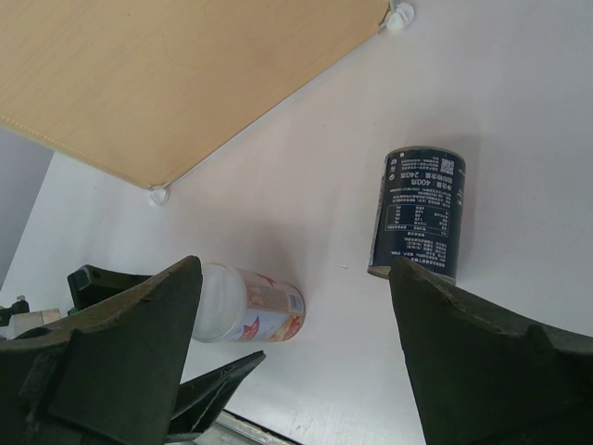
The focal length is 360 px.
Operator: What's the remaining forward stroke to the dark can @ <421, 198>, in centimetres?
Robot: The dark can @ <421, 198>: 11.7 cm.
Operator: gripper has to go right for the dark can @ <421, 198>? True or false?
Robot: True.
